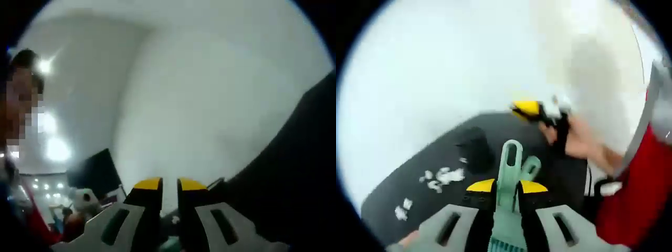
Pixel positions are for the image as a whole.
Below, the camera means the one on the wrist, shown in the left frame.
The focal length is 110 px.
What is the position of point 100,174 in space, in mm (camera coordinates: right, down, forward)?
(-583, 409, 749)

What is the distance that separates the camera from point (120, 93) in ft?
4.531

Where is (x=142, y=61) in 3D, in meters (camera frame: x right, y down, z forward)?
(-0.305, -0.732, 1.074)

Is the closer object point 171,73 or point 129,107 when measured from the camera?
point 171,73

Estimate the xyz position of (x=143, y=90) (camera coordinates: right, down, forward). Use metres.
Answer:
(-0.262, -0.364, 1.080)

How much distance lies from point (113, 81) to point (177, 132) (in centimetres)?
107.1

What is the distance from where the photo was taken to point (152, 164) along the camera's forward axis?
3.602 ft

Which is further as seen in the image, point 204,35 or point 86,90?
point 86,90

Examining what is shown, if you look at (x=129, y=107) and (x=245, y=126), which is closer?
(x=245, y=126)

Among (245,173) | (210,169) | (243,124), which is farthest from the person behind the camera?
(210,169)

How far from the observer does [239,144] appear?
1.651 feet

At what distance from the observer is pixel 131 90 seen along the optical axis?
50.61 inches

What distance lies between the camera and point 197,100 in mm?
672

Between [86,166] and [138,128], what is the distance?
71.0 centimetres

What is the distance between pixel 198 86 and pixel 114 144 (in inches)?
74.70

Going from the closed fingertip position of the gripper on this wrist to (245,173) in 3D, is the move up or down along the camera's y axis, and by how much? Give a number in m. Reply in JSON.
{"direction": "down", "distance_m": 0.154}

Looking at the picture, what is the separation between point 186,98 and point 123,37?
108.7 cm

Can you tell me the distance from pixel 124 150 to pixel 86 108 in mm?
851

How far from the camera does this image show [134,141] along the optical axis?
4.331 ft

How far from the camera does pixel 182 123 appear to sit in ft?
2.528

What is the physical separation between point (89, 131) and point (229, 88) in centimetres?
182.9

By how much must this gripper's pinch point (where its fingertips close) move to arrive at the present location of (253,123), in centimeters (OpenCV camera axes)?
(41.2, -7.3, 31.4)

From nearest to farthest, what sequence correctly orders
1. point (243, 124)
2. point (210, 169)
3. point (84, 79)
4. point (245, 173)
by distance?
point (245, 173) → point (243, 124) → point (210, 169) → point (84, 79)

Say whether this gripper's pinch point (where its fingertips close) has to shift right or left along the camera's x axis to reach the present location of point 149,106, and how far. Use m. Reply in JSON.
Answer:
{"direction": "left", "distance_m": 0.199}

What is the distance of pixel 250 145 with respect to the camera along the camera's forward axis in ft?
1.500

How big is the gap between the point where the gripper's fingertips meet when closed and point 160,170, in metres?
0.970

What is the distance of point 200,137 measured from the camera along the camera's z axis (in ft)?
2.226
